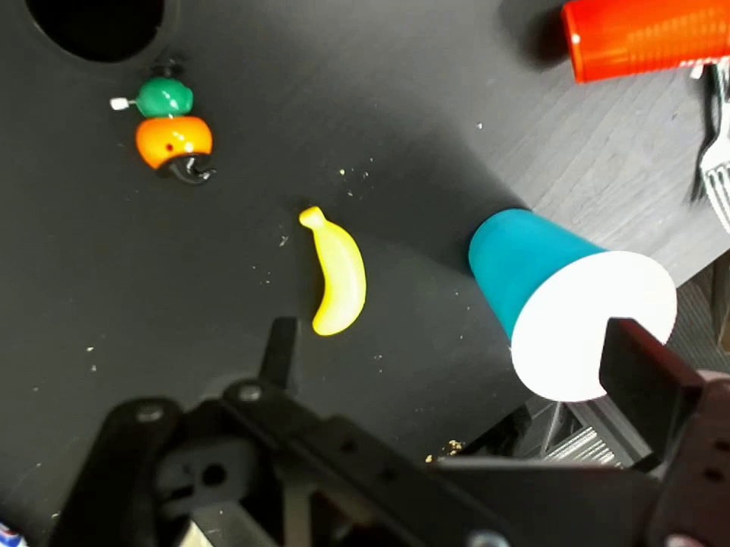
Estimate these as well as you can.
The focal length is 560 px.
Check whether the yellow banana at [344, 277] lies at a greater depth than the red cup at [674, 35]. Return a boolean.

True

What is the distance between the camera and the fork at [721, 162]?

Approx. 0.429 meters.

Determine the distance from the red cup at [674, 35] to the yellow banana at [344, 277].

Approx. 0.241 meters.

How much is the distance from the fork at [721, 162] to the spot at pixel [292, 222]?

Approx. 0.323 meters.

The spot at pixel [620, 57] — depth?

Approx. 0.331 meters.

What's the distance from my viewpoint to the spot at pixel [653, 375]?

Approx. 0.135 meters.

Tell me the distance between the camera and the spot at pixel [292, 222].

Approx. 0.384 meters.

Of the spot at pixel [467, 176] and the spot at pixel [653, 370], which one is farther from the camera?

The spot at pixel [467, 176].

